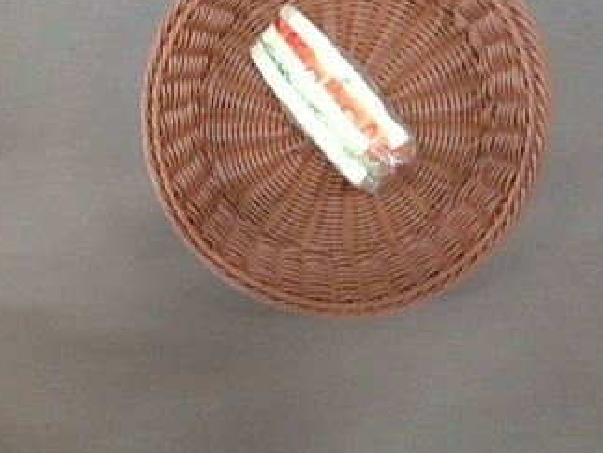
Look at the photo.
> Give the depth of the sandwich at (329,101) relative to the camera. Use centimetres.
48.1 cm
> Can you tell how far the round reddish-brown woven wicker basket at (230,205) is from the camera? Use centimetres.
58.9 cm
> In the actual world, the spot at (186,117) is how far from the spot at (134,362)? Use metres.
0.234 m
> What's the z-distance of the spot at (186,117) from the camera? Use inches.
22.0 in
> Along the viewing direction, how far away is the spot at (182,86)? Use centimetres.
54.7 cm
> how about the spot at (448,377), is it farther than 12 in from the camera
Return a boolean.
true
